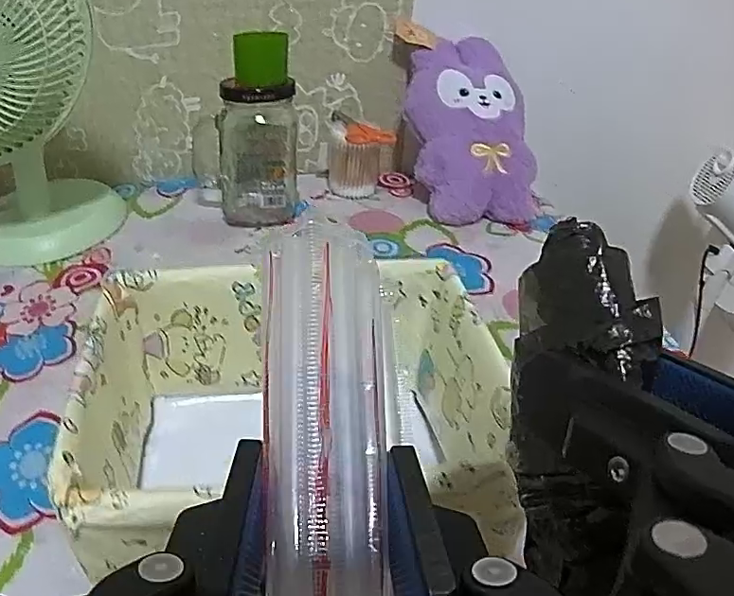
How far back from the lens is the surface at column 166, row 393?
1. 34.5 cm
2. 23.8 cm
1

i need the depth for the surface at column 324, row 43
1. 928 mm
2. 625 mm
2

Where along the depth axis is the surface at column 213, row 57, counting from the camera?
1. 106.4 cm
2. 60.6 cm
2

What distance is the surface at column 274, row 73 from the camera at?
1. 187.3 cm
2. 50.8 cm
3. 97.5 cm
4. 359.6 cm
2

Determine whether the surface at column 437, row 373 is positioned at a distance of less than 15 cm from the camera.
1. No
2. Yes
1

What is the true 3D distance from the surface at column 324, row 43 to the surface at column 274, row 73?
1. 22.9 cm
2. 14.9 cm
2

